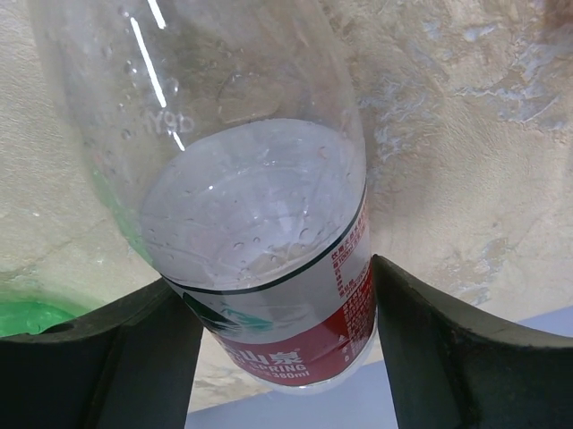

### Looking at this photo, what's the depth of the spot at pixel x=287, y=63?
approximately 10.2 centimeters

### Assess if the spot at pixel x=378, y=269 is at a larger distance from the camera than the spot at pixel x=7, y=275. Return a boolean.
false

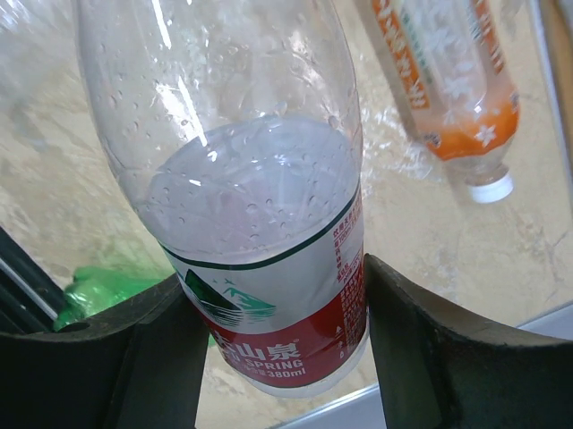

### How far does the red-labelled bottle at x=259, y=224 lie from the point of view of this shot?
approximately 7.5 centimeters

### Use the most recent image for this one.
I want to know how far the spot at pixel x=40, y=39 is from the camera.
approximately 24.9 centimeters

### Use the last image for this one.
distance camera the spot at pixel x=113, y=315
approximately 8.4 centimeters

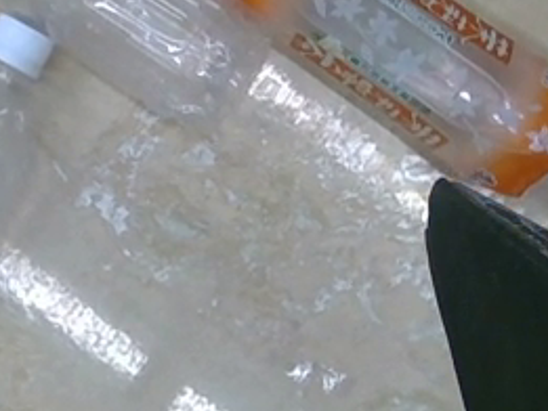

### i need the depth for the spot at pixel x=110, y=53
approximately 36.6 centimeters

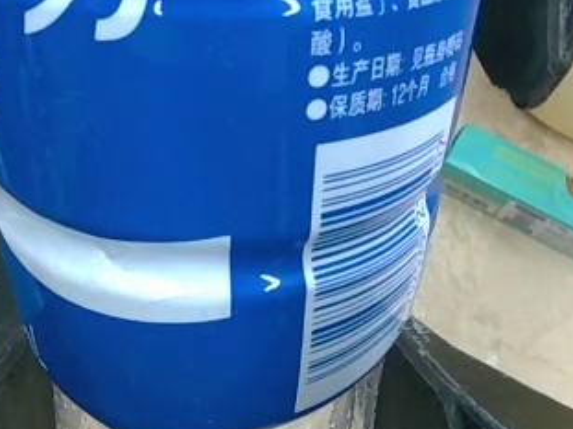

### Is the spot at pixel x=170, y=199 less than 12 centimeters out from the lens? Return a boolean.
true

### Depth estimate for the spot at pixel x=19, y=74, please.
approximately 6.4 centimeters

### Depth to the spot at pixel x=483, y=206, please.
approximately 58.4 centimeters

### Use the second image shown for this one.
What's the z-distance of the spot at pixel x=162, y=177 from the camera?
approximately 7.4 centimeters

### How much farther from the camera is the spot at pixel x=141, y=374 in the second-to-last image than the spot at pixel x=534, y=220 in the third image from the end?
11.1 centimeters

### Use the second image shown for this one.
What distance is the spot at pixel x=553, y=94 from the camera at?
approximately 27.3 centimeters

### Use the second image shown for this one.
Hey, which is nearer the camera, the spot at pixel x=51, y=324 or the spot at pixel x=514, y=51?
the spot at pixel x=514, y=51

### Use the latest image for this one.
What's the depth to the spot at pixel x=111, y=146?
approximately 6.5 centimeters

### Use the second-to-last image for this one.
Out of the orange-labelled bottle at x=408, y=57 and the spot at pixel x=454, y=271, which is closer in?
the spot at pixel x=454, y=271

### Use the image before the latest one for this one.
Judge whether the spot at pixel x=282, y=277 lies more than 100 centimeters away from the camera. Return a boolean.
false

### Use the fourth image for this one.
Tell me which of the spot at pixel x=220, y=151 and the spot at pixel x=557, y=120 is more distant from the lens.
the spot at pixel x=557, y=120

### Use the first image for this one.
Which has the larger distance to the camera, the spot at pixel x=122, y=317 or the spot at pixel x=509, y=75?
the spot at pixel x=509, y=75

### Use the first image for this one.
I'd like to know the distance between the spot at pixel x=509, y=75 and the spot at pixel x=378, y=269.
approximately 7.8 centimeters

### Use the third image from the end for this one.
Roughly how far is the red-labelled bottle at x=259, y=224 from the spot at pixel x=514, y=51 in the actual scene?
approximately 28.6 centimeters

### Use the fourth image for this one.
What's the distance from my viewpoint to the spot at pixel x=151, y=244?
approximately 7.0 centimeters

